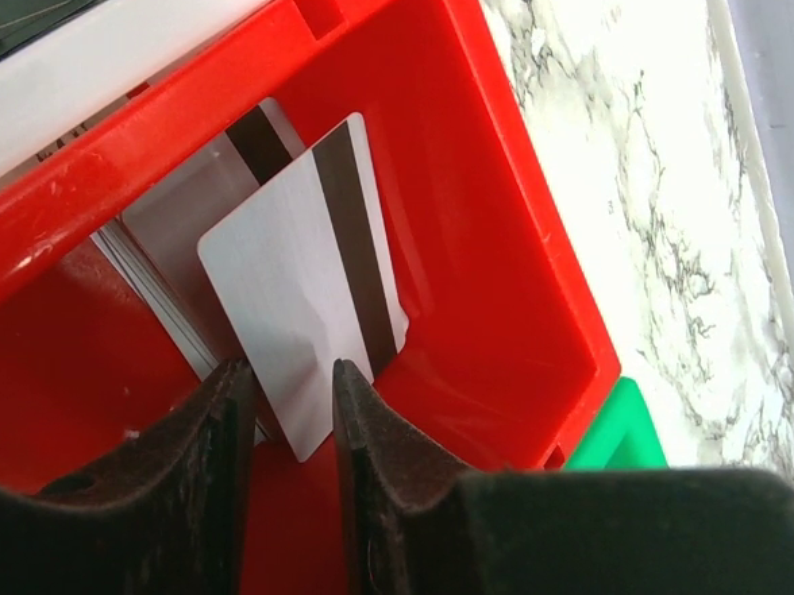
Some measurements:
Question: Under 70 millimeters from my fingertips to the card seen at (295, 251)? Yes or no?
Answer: yes

